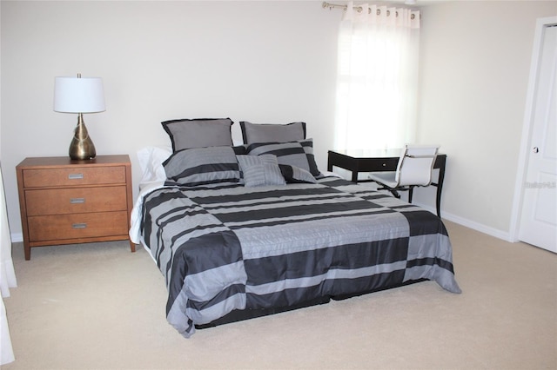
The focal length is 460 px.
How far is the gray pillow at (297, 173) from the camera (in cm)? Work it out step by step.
Endpoints: (278, 165), (316, 182)
Actual size ≈ 35.7 cm
Size in pixels = sqrt((316 - 278)^2 + (182 - 165)^2) = 42 px
Distance from the camera = focal length * actual size / size in pixels = 460 * 35.7 / 42 = 391.0 cm
